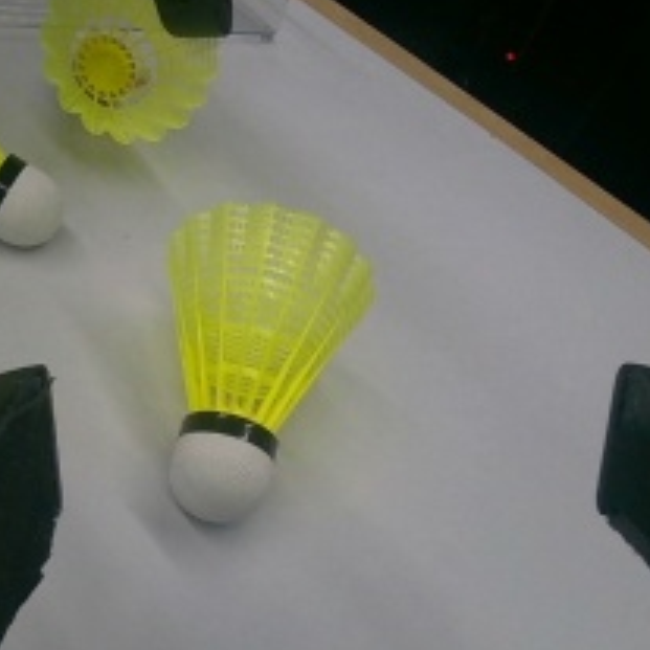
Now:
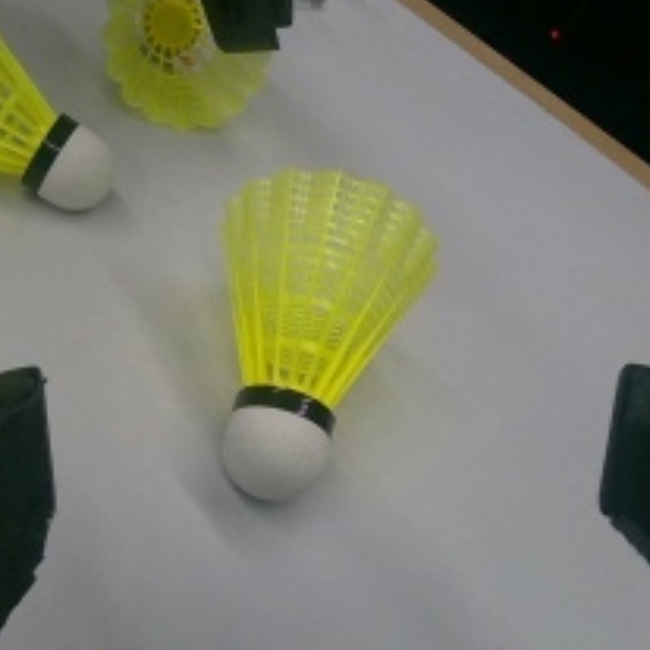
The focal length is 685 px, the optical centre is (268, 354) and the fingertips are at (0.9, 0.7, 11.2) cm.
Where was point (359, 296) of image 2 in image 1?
[297, 323]
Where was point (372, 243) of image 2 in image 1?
[308, 271]
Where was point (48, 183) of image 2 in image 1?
out of view
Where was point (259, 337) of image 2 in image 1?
[202, 364]
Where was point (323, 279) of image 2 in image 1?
[262, 307]
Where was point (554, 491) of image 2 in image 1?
[514, 504]
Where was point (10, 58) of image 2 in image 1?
out of view
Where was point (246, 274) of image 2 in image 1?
[189, 304]
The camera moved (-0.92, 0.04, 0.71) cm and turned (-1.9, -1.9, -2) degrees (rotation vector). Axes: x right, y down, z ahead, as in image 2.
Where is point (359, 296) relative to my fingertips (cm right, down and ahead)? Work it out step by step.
Same point in image 1: (297, 323)
Lens distortion: small
With the camera's turn undone = (297, 323) rotated by (1.9, 1.9, 2) degrees = (321, 302)
Parallax in x = 321 - 359 = -38 px
Pixels from centre = 321 - 268 = 53 px
Depth = (focal length * move right - pixels from centre * move ahead) / parallax = (685 * (-0.92) - 53 * 0.71) / (-38) = (-630.2 - 37.63) / (-38) = -667.83 / (-38) = 17.6 cm
Right of the camera = (x - centre x) * depth / focal length = (359 - 268) * 17.6 / 685 = 2.3 cm
Down from the camera = (y - centre y) * depth / focal length = (296 - 354) * 17.6 / 685 = -1.5 cm
Offset = (right, down, depth) - fingertips = (2.3, -1.5, 17.6) - (0.9, 0.7, 11.2) = (1.4, -2.2, 6.4) cm
Between the fingers? no
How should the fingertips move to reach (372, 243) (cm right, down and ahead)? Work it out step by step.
Same point in image 1: (308, 271)
Lens distortion: small
With the camera's turn undone = (308, 271) rotated by (1.9, 1.9, 2) degrees = (334, 249)
Parallax in x = 334 - 372 = -38 px
Pixels from centre = 334 - 268 = 66 px
Depth = (focal length * move right - pixels from centre * move ahead) / parallax = (685 * (-0.92) - 66 * 0.71) / (-38) = (-630.2 - 46.86) / (-38) = -677.06 / (-38) = 17.8 cm
Right of the camera = (x - centre x) * depth / focal length = (372 - 268) * 17.8 / 685 = 2.7 cm
Down from the camera = (y - centre y) * depth / focal length = (243 - 354) * 17.8 / 685 = -2.9 cm
Offset = (right, down, depth) - fingertips = (2.7, -2.9, 17.8) - (0.9, 0.7, 11.2) = (1.8, -3.6, 6.6) cm
Between the fingers? no
